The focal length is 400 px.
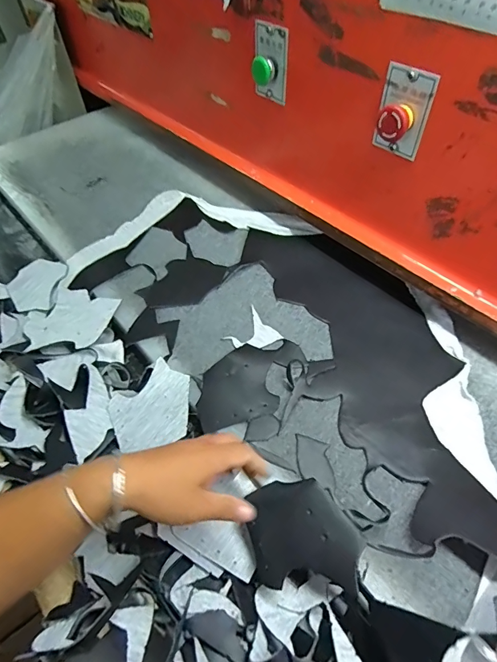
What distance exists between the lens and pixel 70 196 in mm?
778

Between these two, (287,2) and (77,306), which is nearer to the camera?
(287,2)

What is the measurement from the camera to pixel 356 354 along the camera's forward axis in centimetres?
54.0

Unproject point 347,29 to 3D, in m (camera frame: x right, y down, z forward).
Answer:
(0.111, -0.336, 0.443)

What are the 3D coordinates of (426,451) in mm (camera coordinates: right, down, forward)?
(204, 138, 455)

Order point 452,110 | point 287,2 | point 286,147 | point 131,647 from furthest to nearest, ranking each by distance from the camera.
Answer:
point 286,147 → point 287,2 → point 452,110 → point 131,647

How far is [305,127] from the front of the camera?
63.0 cm

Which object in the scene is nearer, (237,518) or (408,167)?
(237,518)

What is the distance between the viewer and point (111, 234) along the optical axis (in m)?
0.704

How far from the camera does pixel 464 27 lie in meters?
0.367

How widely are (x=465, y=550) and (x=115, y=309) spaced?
52.4cm

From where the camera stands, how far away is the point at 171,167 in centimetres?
84.5

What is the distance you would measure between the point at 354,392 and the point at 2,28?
1.508 meters

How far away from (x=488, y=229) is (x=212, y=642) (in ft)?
1.673

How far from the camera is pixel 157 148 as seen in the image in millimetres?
873

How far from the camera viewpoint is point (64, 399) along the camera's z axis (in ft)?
1.611

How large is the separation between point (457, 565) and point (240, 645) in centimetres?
22.1

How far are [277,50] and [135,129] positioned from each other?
1.553 ft

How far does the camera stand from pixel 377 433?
47.1cm

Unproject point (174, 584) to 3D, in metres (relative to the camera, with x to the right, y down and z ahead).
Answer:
(-0.073, 0.250, 0.392)

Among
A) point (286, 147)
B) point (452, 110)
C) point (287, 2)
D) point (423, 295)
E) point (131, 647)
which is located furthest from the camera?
point (286, 147)

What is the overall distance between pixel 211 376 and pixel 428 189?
35.5cm

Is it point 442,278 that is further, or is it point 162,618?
point 442,278
